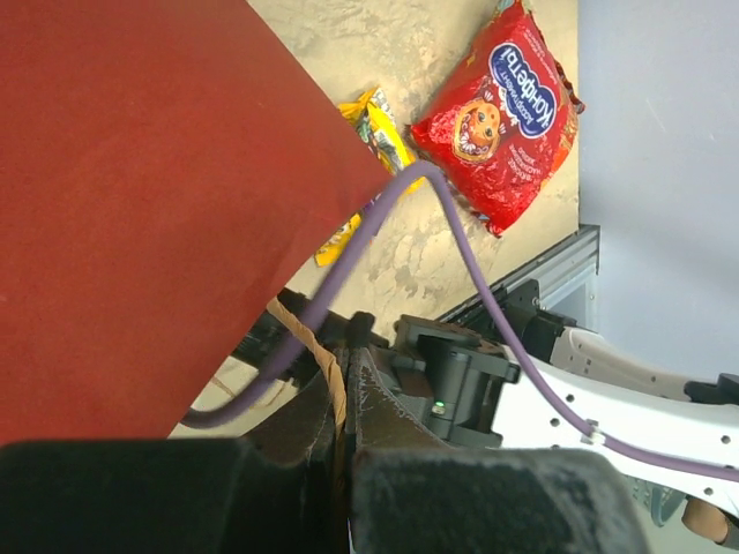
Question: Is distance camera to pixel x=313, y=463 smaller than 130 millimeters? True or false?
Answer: true

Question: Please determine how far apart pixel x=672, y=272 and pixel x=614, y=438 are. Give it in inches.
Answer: 23.6

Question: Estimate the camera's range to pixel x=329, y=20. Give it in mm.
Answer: 425

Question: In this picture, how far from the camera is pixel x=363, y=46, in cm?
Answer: 45.2

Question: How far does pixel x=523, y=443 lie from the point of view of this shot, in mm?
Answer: 288

